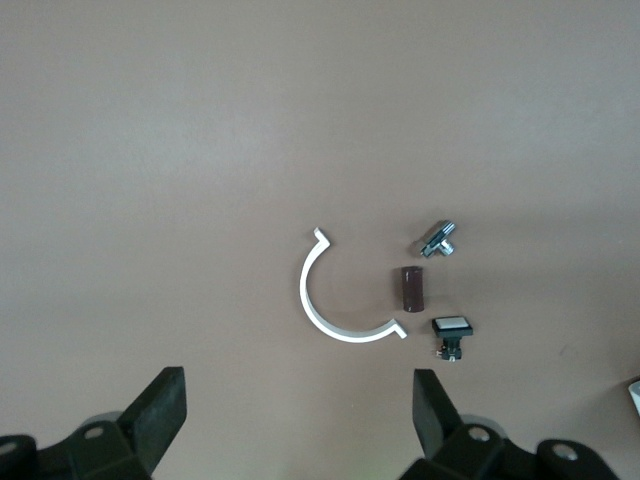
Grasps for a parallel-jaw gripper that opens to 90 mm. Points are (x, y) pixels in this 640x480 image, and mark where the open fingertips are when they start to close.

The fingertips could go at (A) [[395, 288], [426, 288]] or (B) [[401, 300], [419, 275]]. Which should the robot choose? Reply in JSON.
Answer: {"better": "A", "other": "too_narrow"}

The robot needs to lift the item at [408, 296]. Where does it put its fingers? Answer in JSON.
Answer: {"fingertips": [[394, 288], [427, 286]]}

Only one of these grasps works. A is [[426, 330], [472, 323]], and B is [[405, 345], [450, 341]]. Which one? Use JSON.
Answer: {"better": "A", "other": "finger_hits_object"}

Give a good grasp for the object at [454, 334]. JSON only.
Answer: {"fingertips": [[434, 341], [464, 337]]}

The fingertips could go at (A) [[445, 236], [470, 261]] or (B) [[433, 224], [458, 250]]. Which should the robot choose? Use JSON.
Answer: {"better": "B", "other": "finger_hits_object"}

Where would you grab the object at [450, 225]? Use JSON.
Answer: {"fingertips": [[426, 228], [453, 257]]}

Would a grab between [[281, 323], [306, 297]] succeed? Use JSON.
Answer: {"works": false, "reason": "finger_hits_object"}

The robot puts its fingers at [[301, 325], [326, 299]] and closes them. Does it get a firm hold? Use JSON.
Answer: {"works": true}

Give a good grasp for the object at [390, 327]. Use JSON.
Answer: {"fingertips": [[308, 322], [324, 309]]}

